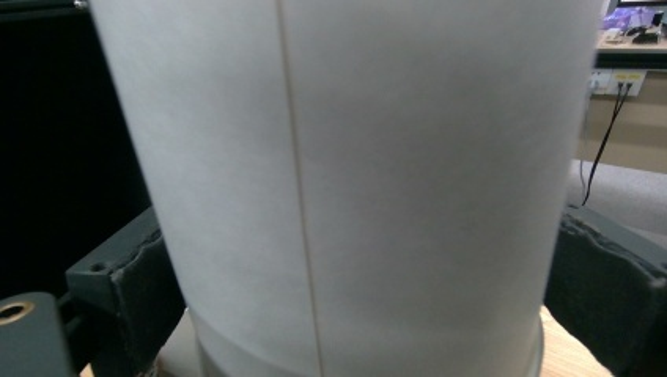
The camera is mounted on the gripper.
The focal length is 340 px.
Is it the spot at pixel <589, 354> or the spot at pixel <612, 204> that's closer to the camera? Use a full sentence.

For the spot at pixel <589, 354> versus the spot at pixel <612, 204>, closer to the camera is the spot at pixel <589, 354>.

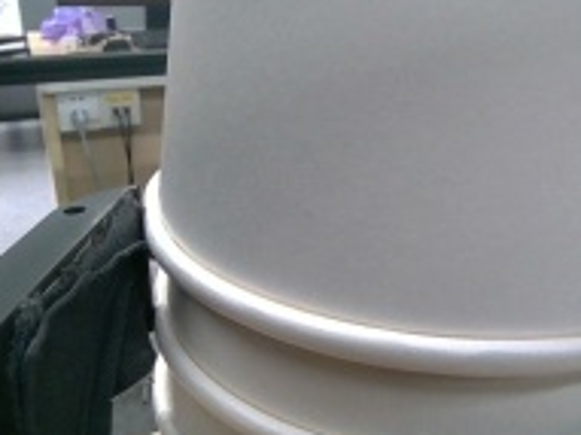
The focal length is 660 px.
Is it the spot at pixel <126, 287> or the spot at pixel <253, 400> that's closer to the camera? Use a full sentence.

For the spot at pixel <126, 287> versus the spot at pixel <253, 400>, closer to the camera is the spot at pixel <253, 400>.

